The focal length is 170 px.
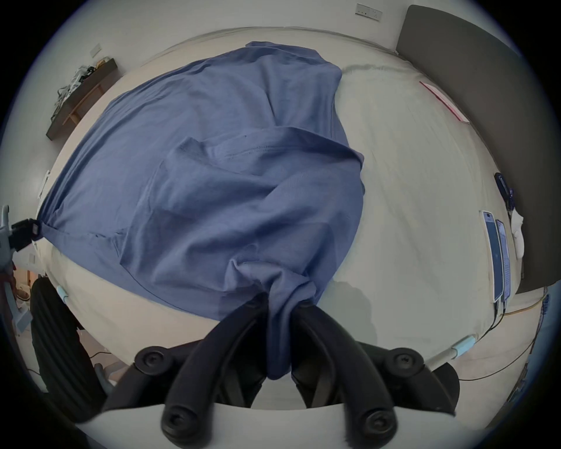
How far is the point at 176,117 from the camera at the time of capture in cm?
18.2

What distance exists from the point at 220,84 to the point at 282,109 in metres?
0.13

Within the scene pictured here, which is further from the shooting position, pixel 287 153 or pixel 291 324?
pixel 287 153

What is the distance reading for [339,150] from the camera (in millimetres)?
143

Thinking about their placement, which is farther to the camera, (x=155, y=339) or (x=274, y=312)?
(x=155, y=339)

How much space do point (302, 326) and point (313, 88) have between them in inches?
10.28

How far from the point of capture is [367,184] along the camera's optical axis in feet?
0.48

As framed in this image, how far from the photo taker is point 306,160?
0.482ft

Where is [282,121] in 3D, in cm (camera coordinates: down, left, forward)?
(-11.8, -0.2, 16.5)

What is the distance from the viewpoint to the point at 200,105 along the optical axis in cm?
18.4

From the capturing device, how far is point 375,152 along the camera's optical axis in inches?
6.09

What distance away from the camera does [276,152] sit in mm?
146

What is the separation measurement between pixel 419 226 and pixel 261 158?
172mm

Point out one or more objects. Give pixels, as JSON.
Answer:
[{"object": "headboard", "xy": [486, 91]}]

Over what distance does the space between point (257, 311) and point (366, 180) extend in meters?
0.15

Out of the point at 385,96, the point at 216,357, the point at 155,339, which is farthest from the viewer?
the point at 385,96

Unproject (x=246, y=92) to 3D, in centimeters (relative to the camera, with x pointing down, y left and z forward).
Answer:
(-18.3, 4.7, 18.0)

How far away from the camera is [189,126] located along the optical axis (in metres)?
0.17
